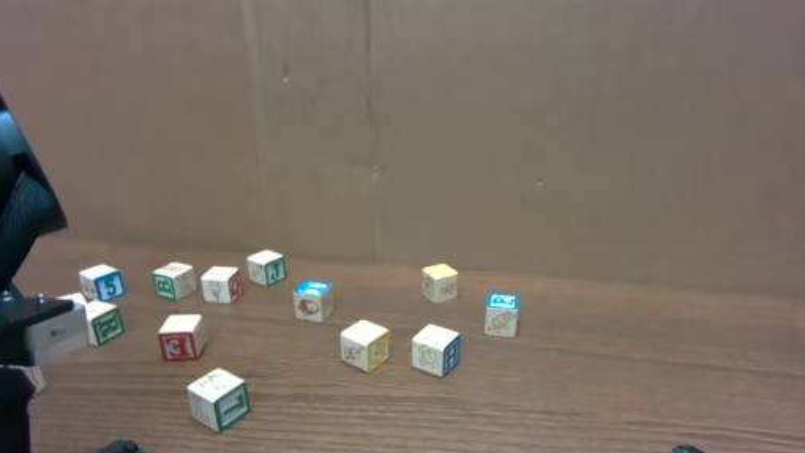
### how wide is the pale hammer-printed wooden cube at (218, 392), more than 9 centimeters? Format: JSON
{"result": false}

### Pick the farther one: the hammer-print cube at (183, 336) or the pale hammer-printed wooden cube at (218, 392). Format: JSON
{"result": "hammer-print cube"}

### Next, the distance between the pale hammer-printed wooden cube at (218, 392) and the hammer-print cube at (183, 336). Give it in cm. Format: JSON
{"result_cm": 10}

